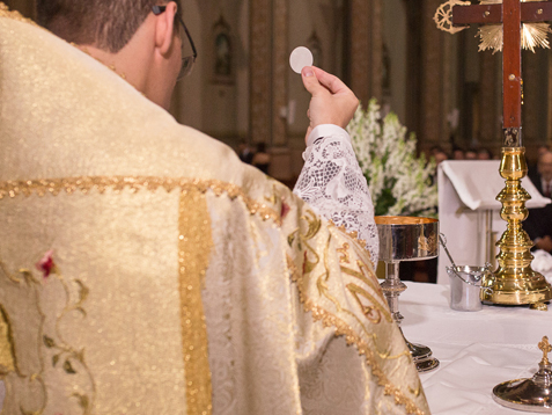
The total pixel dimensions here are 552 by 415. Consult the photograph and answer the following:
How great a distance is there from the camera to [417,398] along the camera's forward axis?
1.22 m

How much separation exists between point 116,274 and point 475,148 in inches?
453

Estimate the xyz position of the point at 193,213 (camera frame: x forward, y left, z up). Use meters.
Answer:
(1.11, 0.11, -0.01)

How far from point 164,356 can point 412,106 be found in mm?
15348

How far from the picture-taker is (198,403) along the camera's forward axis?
1.12m

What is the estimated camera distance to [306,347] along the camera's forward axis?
1174mm

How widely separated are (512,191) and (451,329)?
425 millimetres

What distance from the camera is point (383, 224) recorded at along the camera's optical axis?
184 cm

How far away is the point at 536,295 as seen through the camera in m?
2.07

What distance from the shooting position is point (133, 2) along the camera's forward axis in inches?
52.3

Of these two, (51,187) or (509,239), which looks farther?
(509,239)

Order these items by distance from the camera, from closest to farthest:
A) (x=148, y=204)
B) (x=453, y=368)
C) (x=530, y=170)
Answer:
(x=148, y=204)
(x=453, y=368)
(x=530, y=170)

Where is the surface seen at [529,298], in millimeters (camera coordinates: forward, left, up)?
(2053, -650, -234)

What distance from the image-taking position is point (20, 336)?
1.13 meters

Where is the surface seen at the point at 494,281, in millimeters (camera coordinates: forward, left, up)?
(2116, -576, -194)

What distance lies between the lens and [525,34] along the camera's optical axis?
2.17 meters

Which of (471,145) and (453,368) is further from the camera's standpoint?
(471,145)

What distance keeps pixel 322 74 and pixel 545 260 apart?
205 centimetres

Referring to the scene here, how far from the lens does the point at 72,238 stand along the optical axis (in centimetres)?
112

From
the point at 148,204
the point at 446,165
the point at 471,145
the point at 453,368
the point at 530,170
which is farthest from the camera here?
the point at 471,145

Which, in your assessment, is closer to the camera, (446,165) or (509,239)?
(509,239)

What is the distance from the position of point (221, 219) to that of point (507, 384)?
69cm

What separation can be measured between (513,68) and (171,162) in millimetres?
1310
